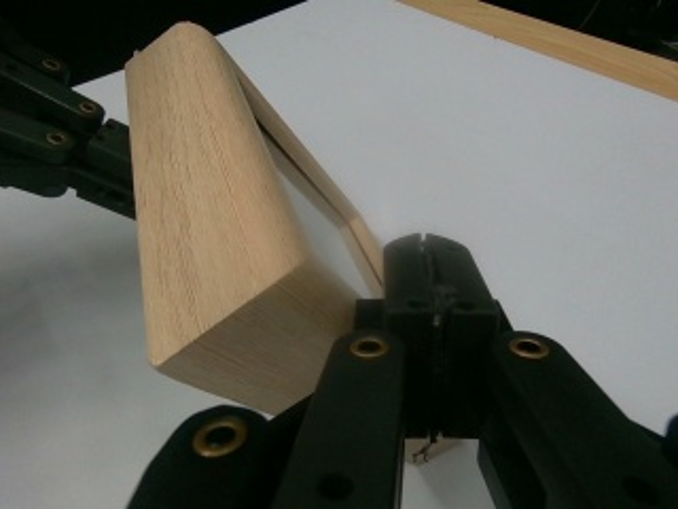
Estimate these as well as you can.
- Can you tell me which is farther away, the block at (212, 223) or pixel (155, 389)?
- Pixel (155, 389).
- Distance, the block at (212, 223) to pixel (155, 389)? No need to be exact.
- About 146 mm.
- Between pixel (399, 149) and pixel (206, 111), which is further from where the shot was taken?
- Pixel (399, 149).
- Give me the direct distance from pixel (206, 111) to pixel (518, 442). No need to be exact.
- About 89 mm.
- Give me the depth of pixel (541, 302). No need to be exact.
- About 201 mm.
